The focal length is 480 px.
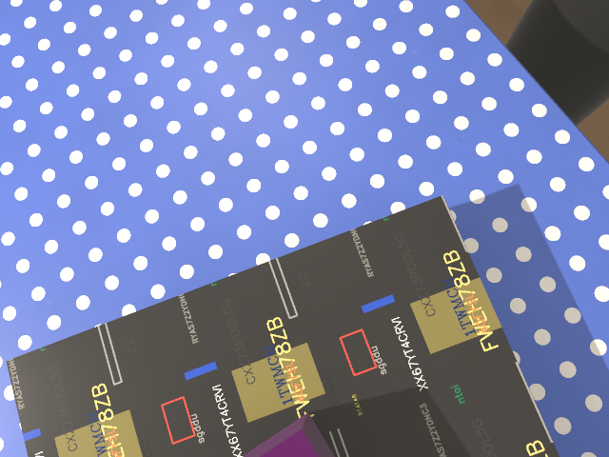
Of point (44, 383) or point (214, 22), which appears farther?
point (214, 22)

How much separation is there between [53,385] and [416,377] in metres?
0.152

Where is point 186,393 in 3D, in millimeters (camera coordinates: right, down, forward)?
(-49, 68, 200)

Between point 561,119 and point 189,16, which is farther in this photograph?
point 189,16

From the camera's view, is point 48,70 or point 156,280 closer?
point 156,280

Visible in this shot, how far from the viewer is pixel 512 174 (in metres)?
0.233

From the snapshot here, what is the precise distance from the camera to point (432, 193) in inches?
9.22

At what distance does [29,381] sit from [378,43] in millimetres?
228

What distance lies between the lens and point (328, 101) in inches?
9.73

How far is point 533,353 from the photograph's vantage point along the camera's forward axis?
217 millimetres

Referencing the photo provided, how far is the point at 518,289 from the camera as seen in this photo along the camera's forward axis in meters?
0.223

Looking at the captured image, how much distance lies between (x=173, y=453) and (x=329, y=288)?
9.2cm

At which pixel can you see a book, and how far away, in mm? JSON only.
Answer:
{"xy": [293, 349], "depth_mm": 200}

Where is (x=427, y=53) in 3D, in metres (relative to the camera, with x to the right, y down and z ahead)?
(0.063, -0.089, 0.248)

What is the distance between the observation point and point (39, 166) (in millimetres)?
254

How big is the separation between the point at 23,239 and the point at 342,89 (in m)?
0.180

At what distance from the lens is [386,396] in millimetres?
193

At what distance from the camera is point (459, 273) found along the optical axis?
200mm
